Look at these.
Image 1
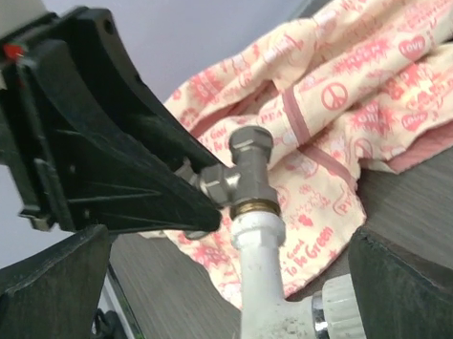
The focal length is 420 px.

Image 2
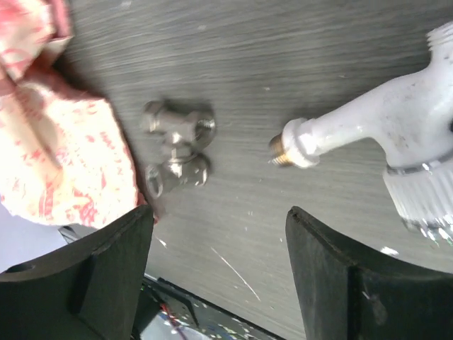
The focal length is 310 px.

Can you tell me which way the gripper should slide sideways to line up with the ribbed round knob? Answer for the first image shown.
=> Right
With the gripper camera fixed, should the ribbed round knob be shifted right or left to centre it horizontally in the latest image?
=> Left
